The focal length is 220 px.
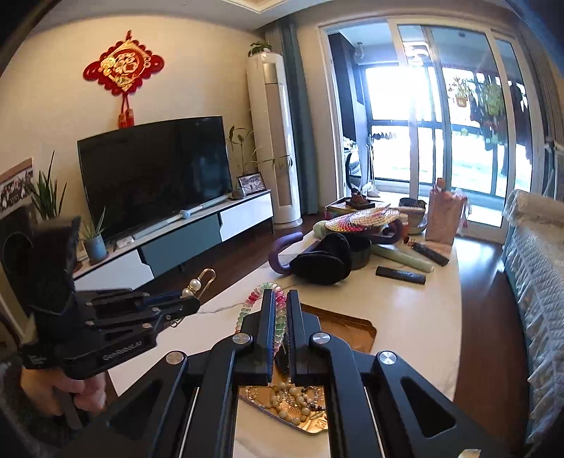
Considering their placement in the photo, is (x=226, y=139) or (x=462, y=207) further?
(x=226, y=139)

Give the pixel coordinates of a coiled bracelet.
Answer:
(281, 320)

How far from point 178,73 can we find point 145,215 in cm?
119.7

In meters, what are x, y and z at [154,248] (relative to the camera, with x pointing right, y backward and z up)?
(-0.742, -1.119, -0.049)

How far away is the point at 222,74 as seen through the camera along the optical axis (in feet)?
4.951

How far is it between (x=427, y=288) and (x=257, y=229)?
64.75 inches

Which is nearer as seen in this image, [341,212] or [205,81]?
[341,212]

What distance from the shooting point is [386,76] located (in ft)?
7.986

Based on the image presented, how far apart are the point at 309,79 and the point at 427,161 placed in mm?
2191

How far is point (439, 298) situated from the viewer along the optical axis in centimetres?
42.3

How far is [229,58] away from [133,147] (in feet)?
4.431

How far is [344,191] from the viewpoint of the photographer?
7.405 ft

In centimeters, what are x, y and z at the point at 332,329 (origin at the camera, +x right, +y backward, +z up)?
(10.5, -40.9, -18.4)

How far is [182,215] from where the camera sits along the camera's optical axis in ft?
4.402

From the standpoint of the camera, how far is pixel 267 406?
267mm

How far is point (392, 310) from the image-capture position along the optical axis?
1.404 feet

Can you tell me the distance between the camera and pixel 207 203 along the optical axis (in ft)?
4.964

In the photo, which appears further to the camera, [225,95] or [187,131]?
[225,95]
